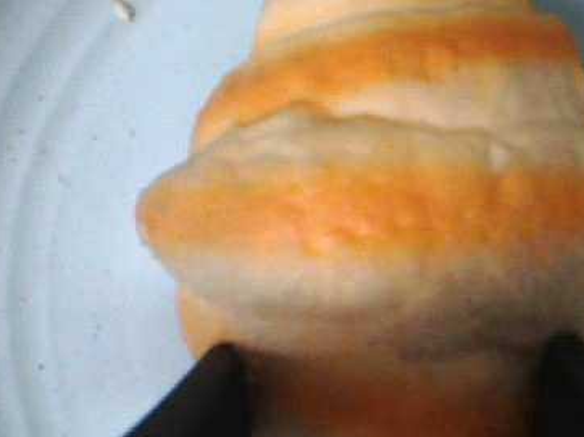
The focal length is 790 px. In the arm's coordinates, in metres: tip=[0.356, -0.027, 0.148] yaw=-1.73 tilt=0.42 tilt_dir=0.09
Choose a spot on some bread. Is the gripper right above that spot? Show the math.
Bread: pixel (400, 221)
Where the gripper would land: (404, 402)
Error right in the image ≈ 0.002 m
Error up in the image ≈ 0.027 m
Image right, in the arm's axes = (cos(yaw), sin(yaw)) = (cos(-1.73), sin(-1.73)) = (-0.159, -0.987)
Image up, in the arm's axes = (-sin(yaw), cos(yaw)) = (0.987, -0.159)
Move = error right × image right + error up × image up = 0.002 × (-0.159, -0.987) + 0.027 × (0.987, -0.159) = (0.026, -0.006) m
New position = tip + move = (0.356, -0.027) + (0.026, -0.006) = (0.382, -0.033) m
Length of the move = √(0.026² + (-0.006)²) = 0.027 m
Lined up (within 0.02 m)? 0.027 ≥ 0.02, so no
